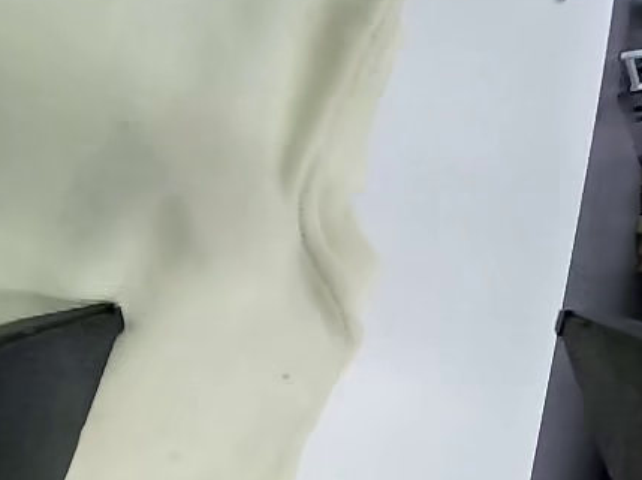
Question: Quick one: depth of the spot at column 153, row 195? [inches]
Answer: About 4.2 in

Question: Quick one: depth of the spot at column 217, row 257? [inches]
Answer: About 4.6 in

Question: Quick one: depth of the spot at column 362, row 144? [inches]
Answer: About 6.3 in

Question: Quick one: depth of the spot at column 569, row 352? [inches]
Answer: About 3.6 in

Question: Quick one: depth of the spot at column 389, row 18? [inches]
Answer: About 6.6 in

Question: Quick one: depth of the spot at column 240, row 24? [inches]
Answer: About 4.8 in

